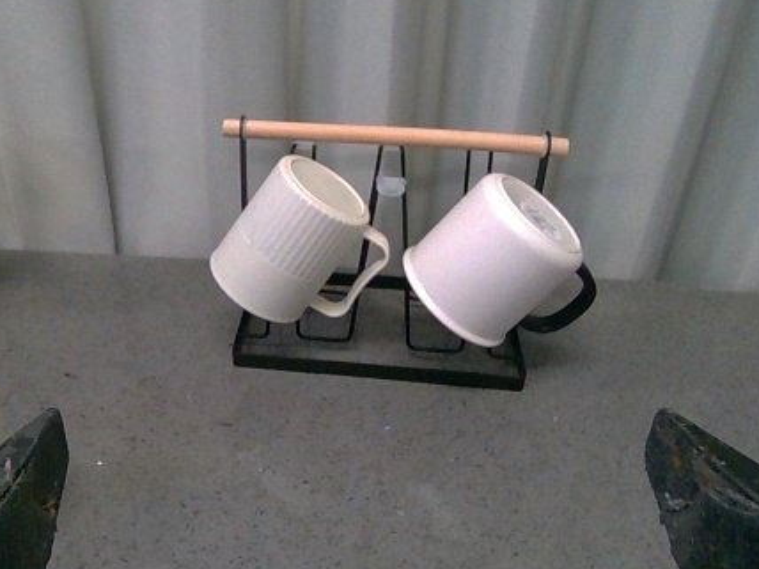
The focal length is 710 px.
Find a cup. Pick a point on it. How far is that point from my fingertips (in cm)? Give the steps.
Where the fingertips would meet: pixel (340, 427), depth ≈ 10.0 cm
Cup: pixel (305, 220), depth ≈ 46.8 cm
Forward = object depth − fingertip depth = 46.8 − 10.0 = 36.8 cm
Right of the fingertips ≈ 0.6 cm
Down from the fingertips ≈ -5.4 cm
Distance = √(forward² + right² + down²) = √(36.8² + 0.6² + (-5.4)²) = 37.2 cm
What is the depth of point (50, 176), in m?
0.670
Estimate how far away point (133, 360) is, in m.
0.565
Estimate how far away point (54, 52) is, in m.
0.596
